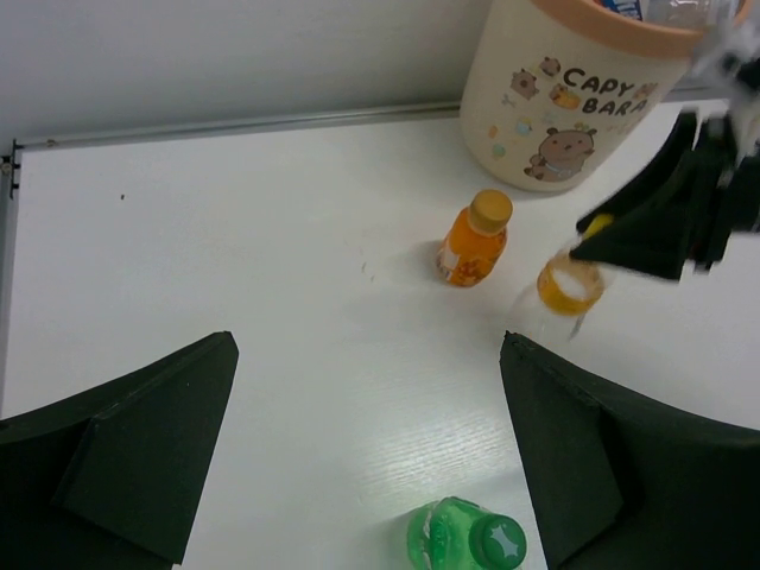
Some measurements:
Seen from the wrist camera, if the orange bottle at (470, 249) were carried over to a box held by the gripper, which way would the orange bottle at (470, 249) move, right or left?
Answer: left
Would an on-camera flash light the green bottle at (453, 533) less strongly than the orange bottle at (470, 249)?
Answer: no
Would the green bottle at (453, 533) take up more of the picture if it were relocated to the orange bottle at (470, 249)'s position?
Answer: no
